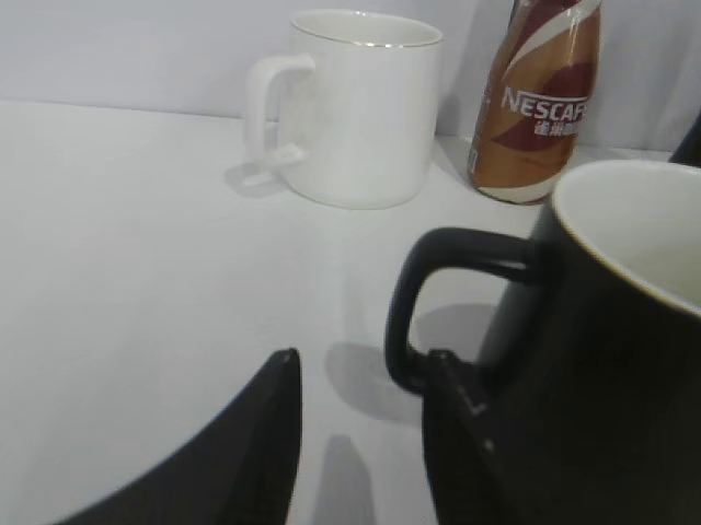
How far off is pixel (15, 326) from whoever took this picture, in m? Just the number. 0.191
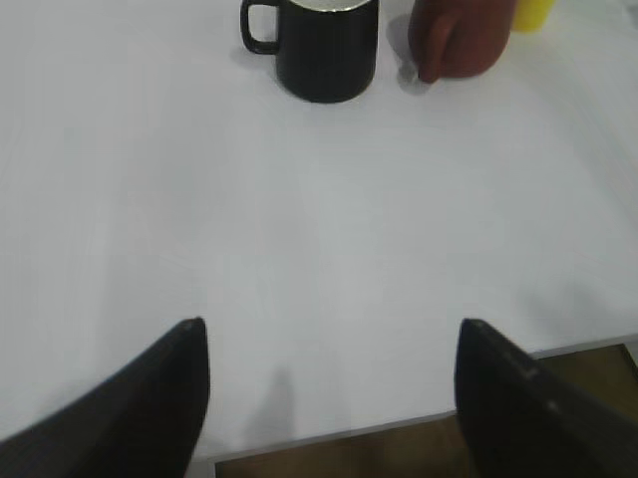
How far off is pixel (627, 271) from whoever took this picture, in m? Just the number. 0.329
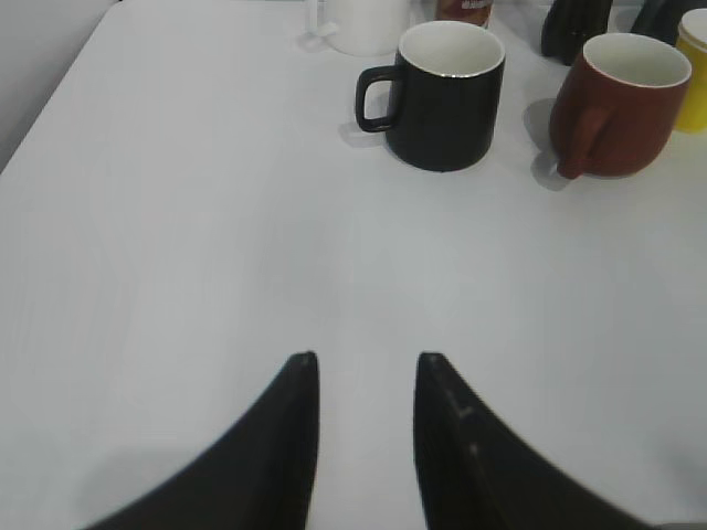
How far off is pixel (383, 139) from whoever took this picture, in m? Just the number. 0.463
